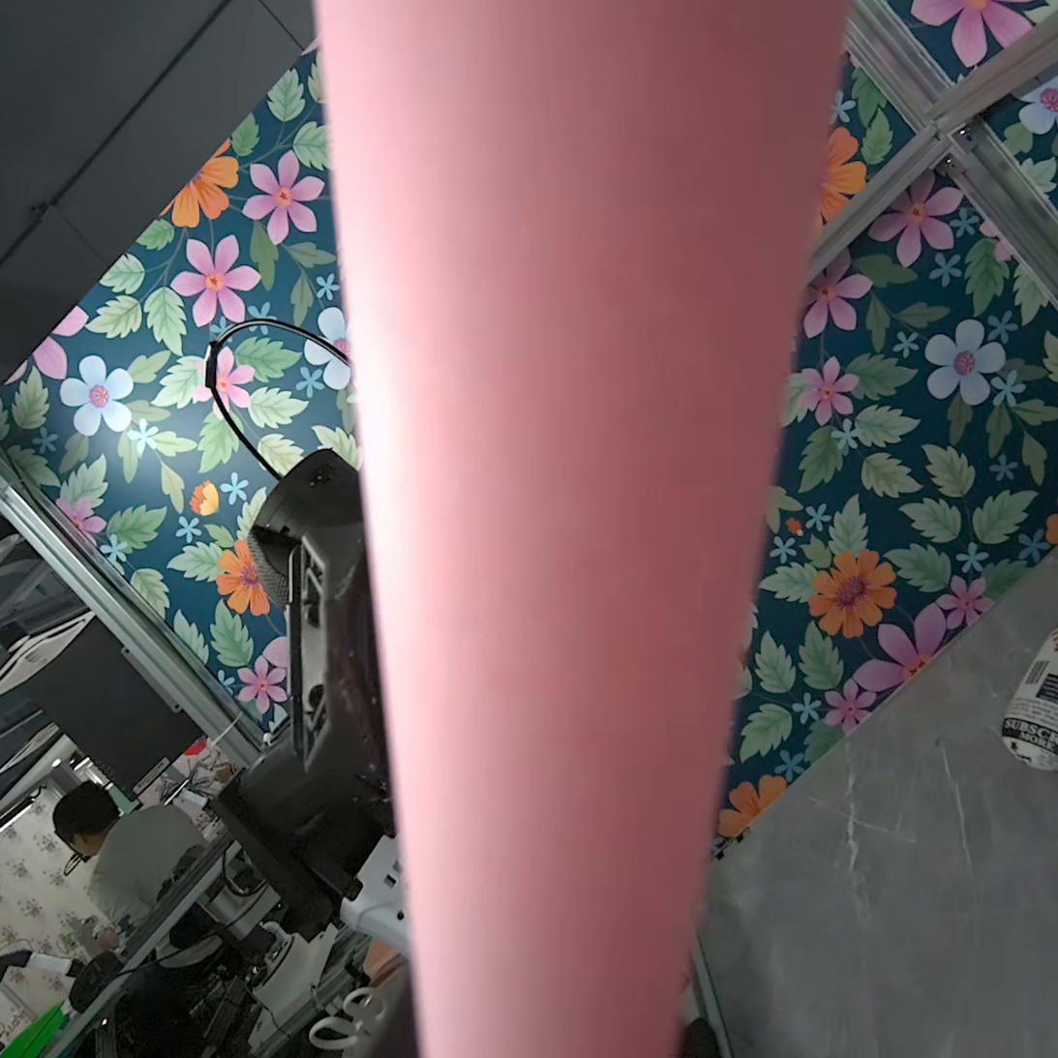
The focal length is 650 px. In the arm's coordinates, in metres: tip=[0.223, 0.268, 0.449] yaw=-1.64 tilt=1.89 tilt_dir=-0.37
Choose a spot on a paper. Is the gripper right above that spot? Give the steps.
Paper: pixel (565, 400)
Spot straight below the gripper: below the picture
Error right in the picture ≈ 0.040 m
Error up in the picture ≈ -0.043 m (as if seen from straight overhead; perspective puts the point's pixel above the landing spot)
Picture right, in the arm's axes = (cos(yaw), sin(yaw)) = (cos(-1.64), sin(-1.64)) = (-0.069, -0.998)
Picture up, in the arm's axes = (-sin(yaw), cos(yaw)) = (0.998, -0.069)
Move = error right * picture right + error up * picture up = 0.040 * (-0.069, -0.998) + (-0.043) * (0.998, -0.069) = (-0.046, -0.037) m
New position = tip + move = (0.223, 0.268) + (-0.046, -0.037) = (0.177, 0.231) m
Length of the move = sqrt((-0.046)^2 + (-0.037)^2) = 0.059 m
Lined up (within 0.02 m)? 0.059 >= 0.02, so no
